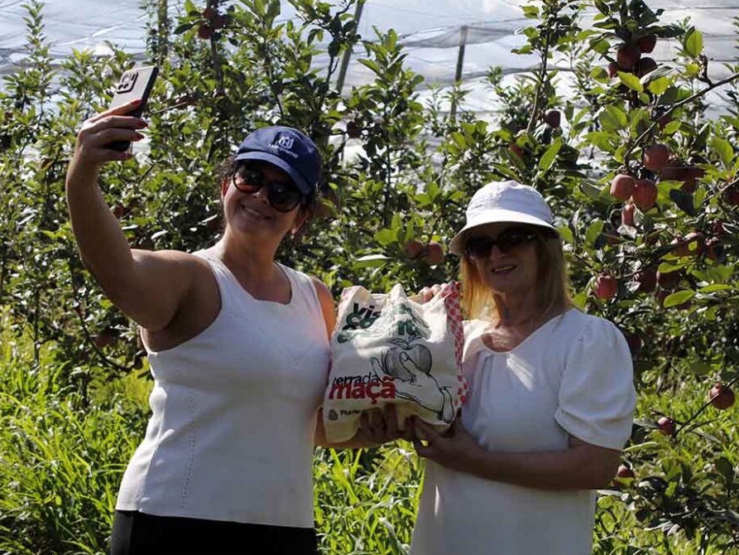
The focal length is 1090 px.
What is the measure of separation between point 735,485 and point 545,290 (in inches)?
45.3

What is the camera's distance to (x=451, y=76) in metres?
8.79

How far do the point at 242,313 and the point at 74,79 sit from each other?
3745 millimetres

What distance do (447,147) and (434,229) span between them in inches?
12.6

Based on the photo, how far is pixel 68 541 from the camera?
138 inches

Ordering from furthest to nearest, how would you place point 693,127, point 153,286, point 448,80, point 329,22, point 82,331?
point 448,80 > point 82,331 > point 329,22 > point 693,127 > point 153,286

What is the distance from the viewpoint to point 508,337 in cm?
206

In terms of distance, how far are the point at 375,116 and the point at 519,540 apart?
2034 mm

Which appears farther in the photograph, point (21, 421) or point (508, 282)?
point (21, 421)

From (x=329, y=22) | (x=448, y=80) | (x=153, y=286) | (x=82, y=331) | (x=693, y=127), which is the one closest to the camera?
(x=153, y=286)

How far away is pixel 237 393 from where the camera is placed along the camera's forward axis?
189cm

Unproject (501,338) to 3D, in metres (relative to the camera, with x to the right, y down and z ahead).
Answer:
(0.25, 0.12, 2.07)

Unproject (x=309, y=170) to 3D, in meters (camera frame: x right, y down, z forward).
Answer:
(-0.11, -0.20, 2.06)

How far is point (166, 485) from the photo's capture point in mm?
1899

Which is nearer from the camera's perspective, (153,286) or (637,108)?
(153,286)

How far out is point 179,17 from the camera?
399cm

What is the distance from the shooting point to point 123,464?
12.8ft

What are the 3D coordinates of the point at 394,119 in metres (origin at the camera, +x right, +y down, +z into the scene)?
(0.08, -0.52, 3.58)

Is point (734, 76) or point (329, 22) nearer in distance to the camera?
point (734, 76)

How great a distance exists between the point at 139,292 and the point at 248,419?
0.30 m

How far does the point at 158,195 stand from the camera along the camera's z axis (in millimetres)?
4089

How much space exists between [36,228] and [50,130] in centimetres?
55

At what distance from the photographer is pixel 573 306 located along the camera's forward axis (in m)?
2.09
